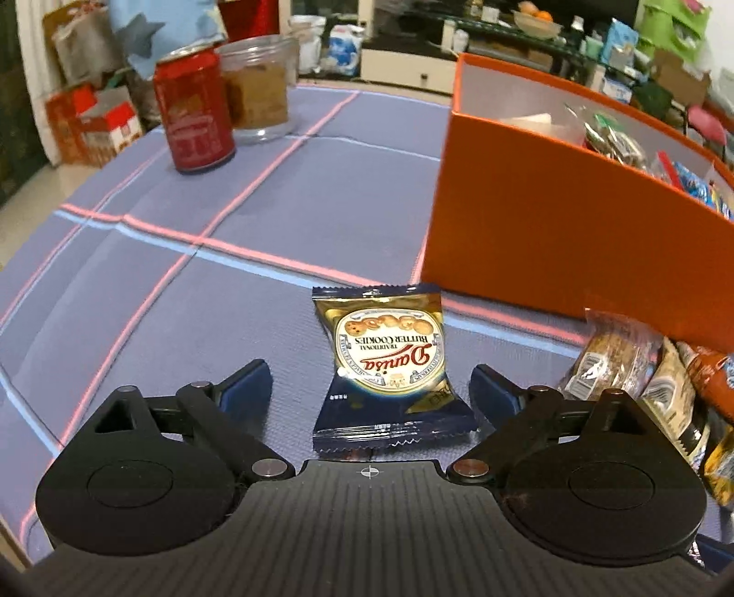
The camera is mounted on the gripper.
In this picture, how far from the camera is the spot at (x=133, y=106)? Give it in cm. 93.1
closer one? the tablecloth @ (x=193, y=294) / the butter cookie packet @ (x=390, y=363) butter cookie packet
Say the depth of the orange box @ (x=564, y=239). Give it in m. 0.144
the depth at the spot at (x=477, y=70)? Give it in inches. 9.1
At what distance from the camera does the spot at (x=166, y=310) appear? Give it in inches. 6.9
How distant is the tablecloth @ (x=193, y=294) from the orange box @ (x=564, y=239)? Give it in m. 0.204
